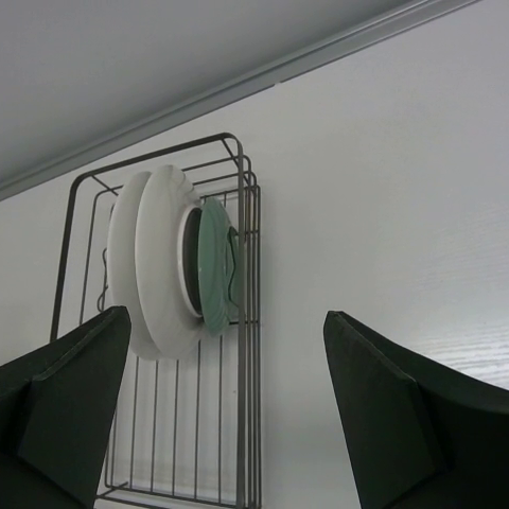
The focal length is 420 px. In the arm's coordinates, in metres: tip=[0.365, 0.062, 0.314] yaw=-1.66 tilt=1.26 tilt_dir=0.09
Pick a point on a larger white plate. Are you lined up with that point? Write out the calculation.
Larger white plate: pixel (168, 198)
Going straight down, the gripper lands at: (382, 380)
Offset right in the image ≈ -0.144 m
Offset up in the image ≈ 0.159 m
Image right, in the arm's axes = (cos(yaw), sin(yaw)) = (cos(-1.66), sin(-1.66)) = (-0.089, -0.996)
Image up, in the arm's axes = (-sin(yaw), cos(yaw)) = (0.996, -0.089)
Move = offset right * image right + offset up * image up = -0.144 * (-0.089, -0.996) + 0.159 * (0.996, -0.089) = (0.171, 0.129) m
Target = tip + move = (0.365, 0.062) + (0.171, 0.129) = (0.536, 0.191) m
Length of the move = sqrt(0.171^2 + 0.129^2) = 0.214 m
Lined up (within 0.02 m)? 0.214 >= 0.02, so no
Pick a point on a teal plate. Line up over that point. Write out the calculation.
Teal plate: pixel (217, 238)
Going straight down, the gripper lands at: (382, 380)
Offset right in the image ≈ -0.118 m
Offset up in the image ≈ 0.131 m
Image right, in the arm's axes = (cos(yaw), sin(yaw)) = (cos(-1.66), sin(-1.66)) = (-0.089, -0.996)
Image up, in the arm's axes = (-sin(yaw), cos(yaw)) = (0.996, -0.089)
Move = offset right * image right + offset up * image up = -0.118 * (-0.089, -0.996) + 0.131 * (0.996, -0.089) = (0.141, 0.106) m
Target = tip + move = (0.365, 0.062) + (0.141, 0.106) = (0.506, 0.168) m
Length of the move = sqrt(0.141^2 + 0.106^2) = 0.176 m
Lined up to begin with (within 0.02 m)? 0.176 >= 0.02, so no
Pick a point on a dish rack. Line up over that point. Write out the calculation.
Dish rack: pixel (185, 440)
Going straight down, the gripper lands at: (382, 380)
Offset right in the image ≈ -0.232 m
Offset up in the image ≈ -0.059 m
Image right, in the arm's axes = (cos(yaw), sin(yaw)) = (cos(-1.66), sin(-1.66)) = (-0.089, -0.996)
Image up, in the arm's axes = (-sin(yaw), cos(yaw)) = (0.996, -0.089)
Move = offset right * image right + offset up * image up = -0.232 * (-0.089, -0.996) + (-0.059) * (0.996, -0.089) = (-0.038, 0.236) m
Target = tip + move = (0.365, 0.062) + (-0.038, 0.236) = (0.327, 0.298) m
Length of the move = sqrt((-0.038)^2 + 0.236^2) = 0.239 m
Lined up to begin with (within 0.02 m)? 0.239 >= 0.02, so no
